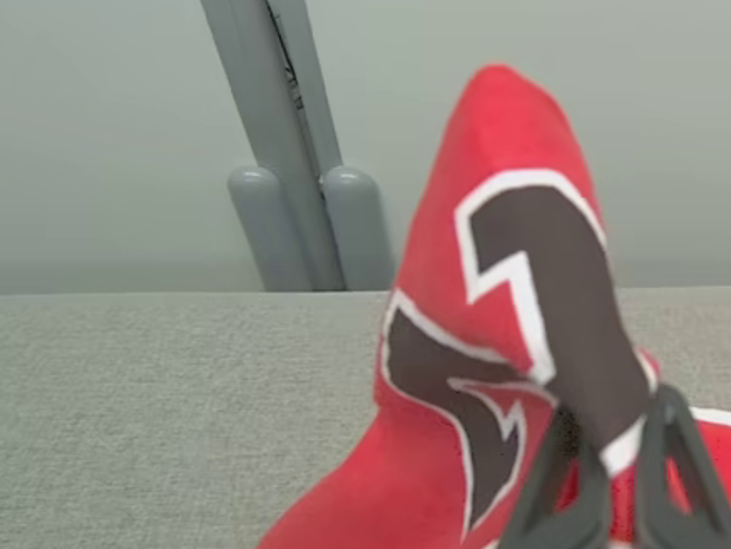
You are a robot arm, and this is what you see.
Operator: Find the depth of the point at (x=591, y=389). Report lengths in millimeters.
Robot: About 88 millimeters.
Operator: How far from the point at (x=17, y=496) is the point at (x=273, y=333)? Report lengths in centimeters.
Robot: About 11.1 centimeters.
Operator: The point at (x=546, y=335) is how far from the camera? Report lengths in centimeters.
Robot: About 9.1 centimeters.
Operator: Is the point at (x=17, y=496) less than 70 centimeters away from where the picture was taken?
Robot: Yes.
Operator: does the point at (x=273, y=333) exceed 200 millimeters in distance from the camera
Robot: Yes.
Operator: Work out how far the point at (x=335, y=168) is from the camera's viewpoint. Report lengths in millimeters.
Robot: About 670 millimeters.
